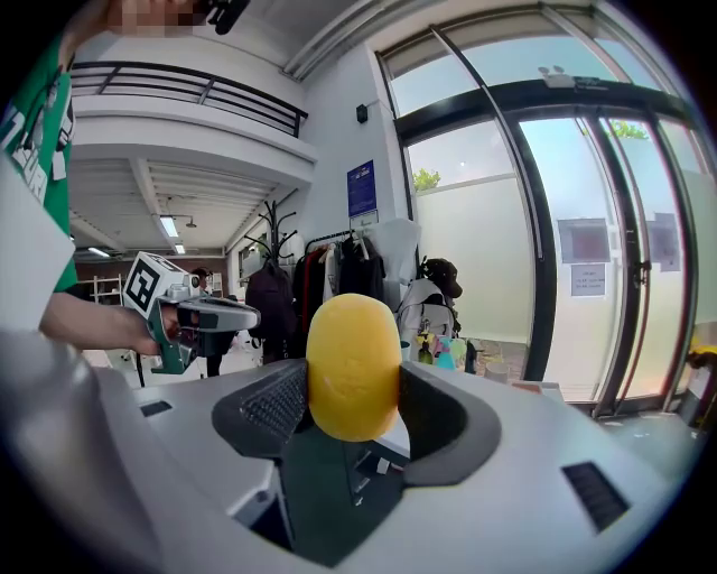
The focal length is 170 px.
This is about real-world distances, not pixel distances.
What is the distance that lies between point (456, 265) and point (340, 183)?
1.301m

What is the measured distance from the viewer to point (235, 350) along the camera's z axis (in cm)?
310.7

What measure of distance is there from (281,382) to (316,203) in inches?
77.97

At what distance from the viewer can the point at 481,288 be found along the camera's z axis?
1.138m

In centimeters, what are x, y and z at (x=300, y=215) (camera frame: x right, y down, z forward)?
(-70.0, -82.6, 198.6)

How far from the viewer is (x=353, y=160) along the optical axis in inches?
54.53

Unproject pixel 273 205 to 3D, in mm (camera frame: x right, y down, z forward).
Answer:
(-584, -537, 1068)

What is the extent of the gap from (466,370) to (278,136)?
243.3 cm

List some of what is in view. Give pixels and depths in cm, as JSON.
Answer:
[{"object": "soap", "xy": [352, 367], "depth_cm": 8.5}]

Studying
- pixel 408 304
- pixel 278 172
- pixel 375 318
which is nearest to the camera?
pixel 375 318

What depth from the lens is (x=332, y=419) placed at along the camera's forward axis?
84mm

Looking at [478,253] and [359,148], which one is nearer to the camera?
[478,253]

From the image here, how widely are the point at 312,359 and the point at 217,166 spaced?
207.4cm

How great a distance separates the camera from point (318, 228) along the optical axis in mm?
1748

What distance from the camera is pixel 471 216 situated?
114.0 cm

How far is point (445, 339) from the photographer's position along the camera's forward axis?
1.798 ft

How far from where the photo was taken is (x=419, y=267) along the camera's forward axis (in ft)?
3.242

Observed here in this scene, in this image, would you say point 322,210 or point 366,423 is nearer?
point 366,423
